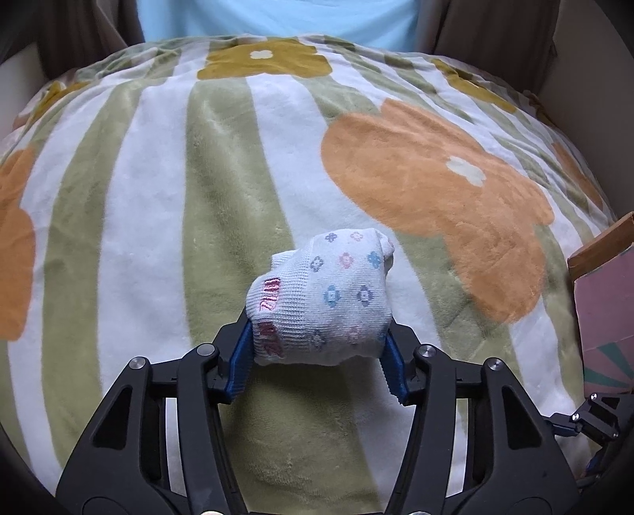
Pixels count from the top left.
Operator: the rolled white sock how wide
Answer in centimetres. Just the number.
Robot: 5.8
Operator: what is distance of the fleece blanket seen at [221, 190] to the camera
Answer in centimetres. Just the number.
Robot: 15.8
